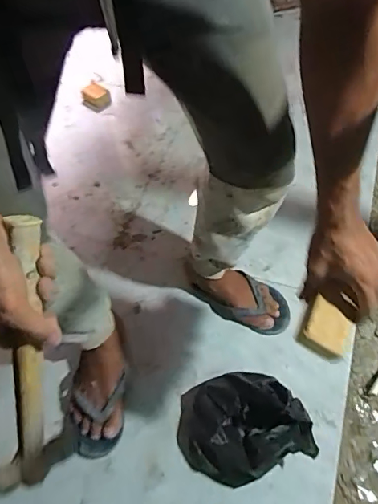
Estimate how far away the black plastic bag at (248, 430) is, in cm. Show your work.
Edges: (180, 450), (302, 404)
Physical size ≈ 23.2 cm
Apparent size = sqrt((302 - 180)^2 + (450 - 404)^2) = 130 px
Focal length ≈ 450 px
Distance from the camera = focal length * physical size / apparent size = 450 * 23.2 / 130 = 80.3 cm
